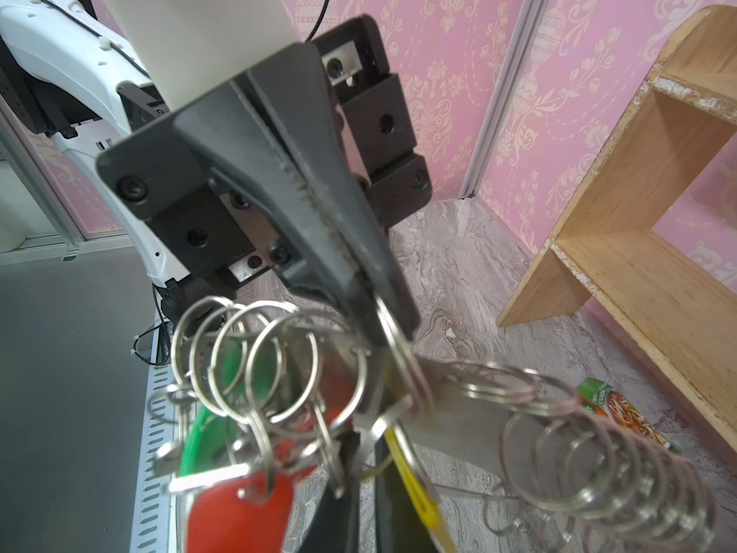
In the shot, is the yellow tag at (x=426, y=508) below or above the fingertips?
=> below
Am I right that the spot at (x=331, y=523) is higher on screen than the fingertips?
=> no
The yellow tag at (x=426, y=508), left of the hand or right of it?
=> right
